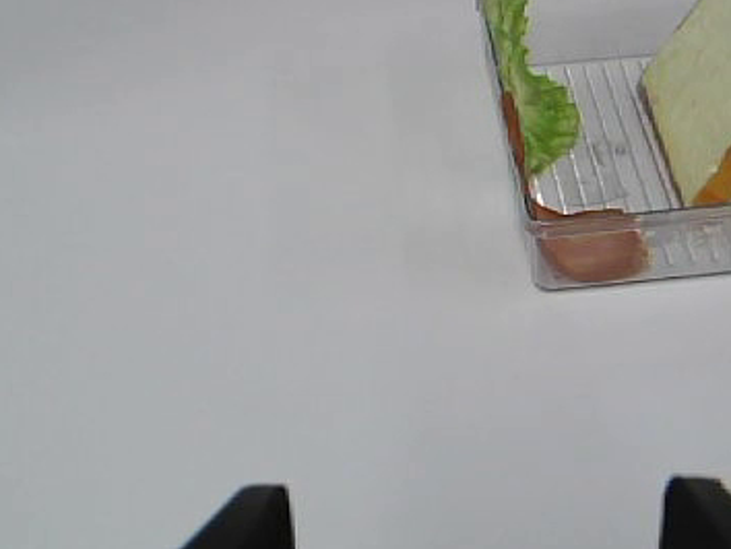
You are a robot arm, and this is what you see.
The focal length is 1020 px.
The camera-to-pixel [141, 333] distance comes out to 48.1 cm.
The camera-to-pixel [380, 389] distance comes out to 44.6 cm.
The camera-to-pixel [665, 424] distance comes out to 41.9 cm.
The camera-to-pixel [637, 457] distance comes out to 41.0 cm.
